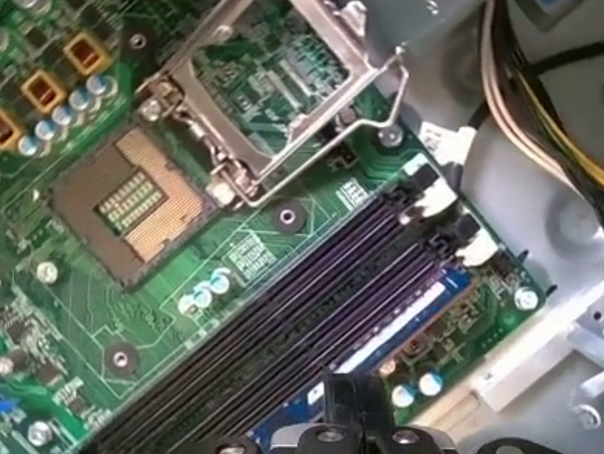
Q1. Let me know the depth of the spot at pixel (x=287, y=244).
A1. 206 millimetres

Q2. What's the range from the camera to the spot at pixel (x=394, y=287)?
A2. 201 millimetres

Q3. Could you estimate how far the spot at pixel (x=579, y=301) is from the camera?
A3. 216 millimetres

